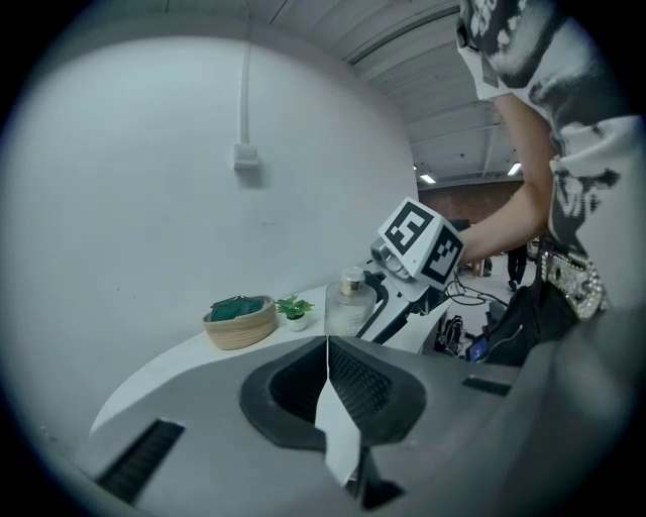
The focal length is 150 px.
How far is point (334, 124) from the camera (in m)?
0.768
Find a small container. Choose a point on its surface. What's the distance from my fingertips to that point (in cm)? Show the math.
Where the fingertips would meet: at (334, 327), depth ≈ 11.0 cm
Small container: at (350, 300), depth ≈ 17.9 cm
Ahead = object depth − fingertip depth = 17.9 − 11.0 = 6.9 cm
Right of the fingertips ≈ 2.4 cm
Down from the fingertips ≈ -0.1 cm
Distance = √(ahead² + right² + down²) = √(6.9² + 2.4² + (-0.1)²) = 7.3 cm
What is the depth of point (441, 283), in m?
0.145
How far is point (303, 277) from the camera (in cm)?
70.9
